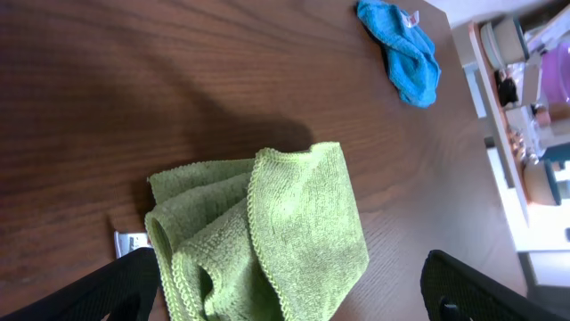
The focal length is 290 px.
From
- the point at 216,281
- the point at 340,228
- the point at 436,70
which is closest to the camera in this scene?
the point at 216,281

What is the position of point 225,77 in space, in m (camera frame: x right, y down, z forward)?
(-0.047, -0.065, 0.223)

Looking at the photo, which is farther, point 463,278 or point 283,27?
point 283,27

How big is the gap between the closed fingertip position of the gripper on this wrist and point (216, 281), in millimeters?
51

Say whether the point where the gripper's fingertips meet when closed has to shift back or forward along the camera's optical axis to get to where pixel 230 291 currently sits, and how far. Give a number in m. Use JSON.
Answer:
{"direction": "forward", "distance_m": 0.054}

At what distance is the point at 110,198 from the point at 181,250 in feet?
0.182

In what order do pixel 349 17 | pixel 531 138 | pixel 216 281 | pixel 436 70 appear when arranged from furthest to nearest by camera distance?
pixel 531 138, pixel 436 70, pixel 349 17, pixel 216 281

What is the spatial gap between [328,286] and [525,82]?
124.8 cm

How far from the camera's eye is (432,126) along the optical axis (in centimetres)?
52.5

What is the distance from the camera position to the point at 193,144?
0.634 ft

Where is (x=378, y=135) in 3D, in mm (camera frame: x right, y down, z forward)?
(120, -34, 377)

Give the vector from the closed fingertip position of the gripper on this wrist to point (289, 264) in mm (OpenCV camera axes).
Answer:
(3, 28, 77)

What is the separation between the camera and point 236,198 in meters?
0.182

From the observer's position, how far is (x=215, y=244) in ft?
0.447

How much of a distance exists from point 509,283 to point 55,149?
89.6 centimetres

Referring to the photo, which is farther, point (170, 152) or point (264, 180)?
point (170, 152)

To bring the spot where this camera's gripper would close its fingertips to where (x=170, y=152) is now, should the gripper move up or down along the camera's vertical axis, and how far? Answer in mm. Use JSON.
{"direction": "up", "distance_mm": 39}

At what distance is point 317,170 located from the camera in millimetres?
204

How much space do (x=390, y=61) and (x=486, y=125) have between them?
0.823 meters

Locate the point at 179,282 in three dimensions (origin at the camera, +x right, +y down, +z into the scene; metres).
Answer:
(-0.050, 0.056, 0.134)

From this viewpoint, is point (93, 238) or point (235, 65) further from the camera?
point (235, 65)

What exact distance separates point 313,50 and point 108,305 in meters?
0.298

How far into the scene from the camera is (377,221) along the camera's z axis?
0.331m

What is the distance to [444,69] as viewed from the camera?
2.182 feet

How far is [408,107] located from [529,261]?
3.300 m

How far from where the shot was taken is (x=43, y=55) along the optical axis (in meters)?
0.146

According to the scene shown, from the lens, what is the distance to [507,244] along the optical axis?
0.742 metres
